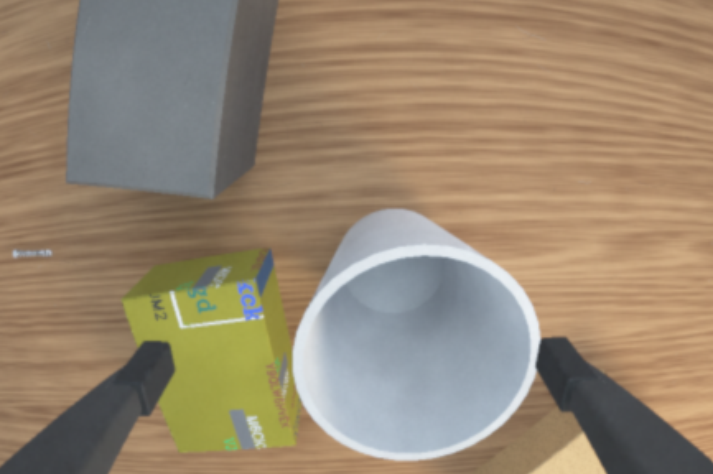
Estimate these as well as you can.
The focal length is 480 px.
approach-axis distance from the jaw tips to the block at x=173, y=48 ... 0.038 metres
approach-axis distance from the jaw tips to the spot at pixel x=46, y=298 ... 0.110 metres
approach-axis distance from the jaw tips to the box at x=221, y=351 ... 0.069 metres
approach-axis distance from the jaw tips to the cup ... 0.083 metres
